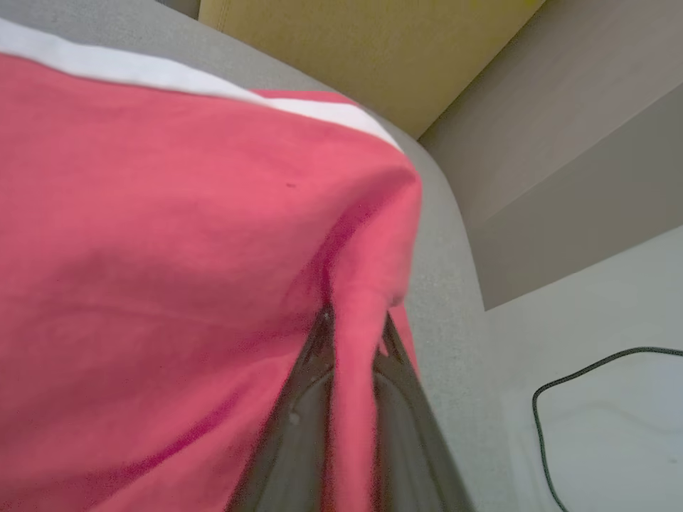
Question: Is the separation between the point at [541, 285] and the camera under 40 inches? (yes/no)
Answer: yes

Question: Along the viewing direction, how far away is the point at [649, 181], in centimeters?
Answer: The depth is 35.9 centimeters.

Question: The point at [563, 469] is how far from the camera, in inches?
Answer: Maybe 18.9 inches.

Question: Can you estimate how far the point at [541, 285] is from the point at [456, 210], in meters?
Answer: approx 0.288 meters

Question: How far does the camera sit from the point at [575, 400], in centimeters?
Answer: I'd estimate 49.1 centimeters.

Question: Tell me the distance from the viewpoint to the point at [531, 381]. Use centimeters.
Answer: About 55.2 centimeters.

